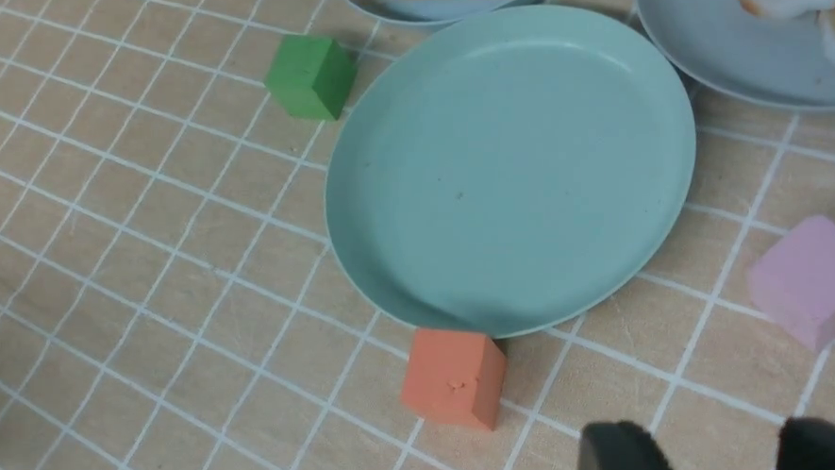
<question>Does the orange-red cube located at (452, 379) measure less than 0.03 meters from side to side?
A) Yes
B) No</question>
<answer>B</answer>
